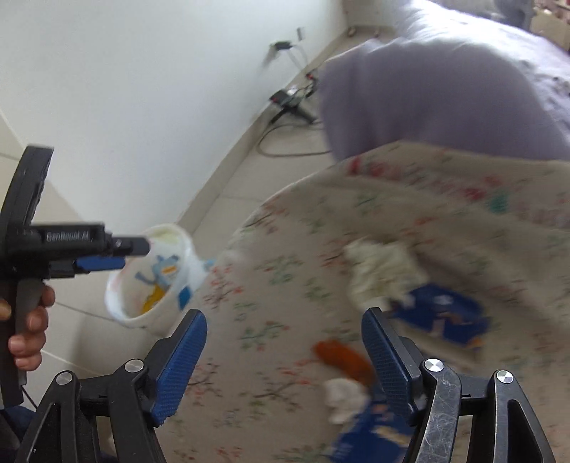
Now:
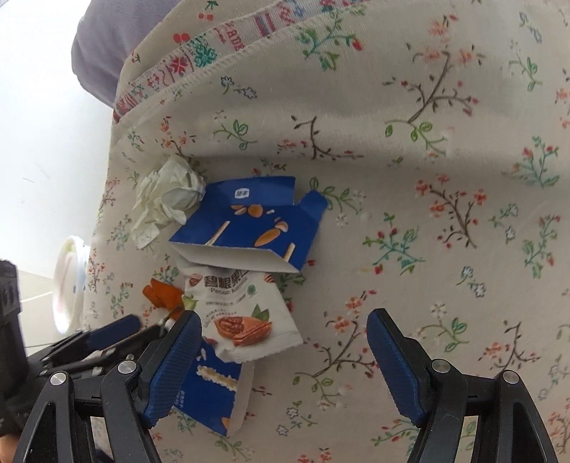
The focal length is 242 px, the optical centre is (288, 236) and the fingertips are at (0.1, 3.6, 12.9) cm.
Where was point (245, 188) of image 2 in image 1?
[450, 297]
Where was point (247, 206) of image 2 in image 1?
[451, 311]
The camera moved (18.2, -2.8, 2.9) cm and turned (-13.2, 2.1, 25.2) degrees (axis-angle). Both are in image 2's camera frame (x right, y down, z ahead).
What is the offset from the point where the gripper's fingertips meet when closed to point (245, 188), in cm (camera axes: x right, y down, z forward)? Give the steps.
Match in image 1: (450, 297)
Lens distortion: too large to triangulate
Depth by eye ≈ 18.1 cm
Right of the camera = (x - centre x) * depth / focal length = (245 - 288) * 18.1 / 242 = -3.2 cm
Down from the camera = (y - centre y) * depth / focal length = (188 - 236) * 18.1 / 242 = -3.6 cm
Offset = (right, down, depth) - fingertips = (-3.2, -3.6, 18.1) - (0.1, 3.6, 12.9) = (-3.3, -7.2, 5.2) cm
Would closing now pinch that exact spot? no
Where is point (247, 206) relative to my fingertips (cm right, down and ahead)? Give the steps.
Match in image 1: (451, 311)
Lens distortion: too large to triangulate
Depth by eye ≈ 17.7 cm
Right of the camera = (x - centre x) * depth / focal length = (247 - 288) * 17.7 / 242 = -3.0 cm
Down from the camera = (y - centre y) * depth / focal length = (206 - 236) * 17.7 / 242 = -2.2 cm
Offset = (right, down, depth) - fingertips = (-3.0, -2.2, 17.7) - (0.1, 3.6, 12.9) = (-3.1, -5.8, 4.8) cm
Would closing now pinch that exact spot? no
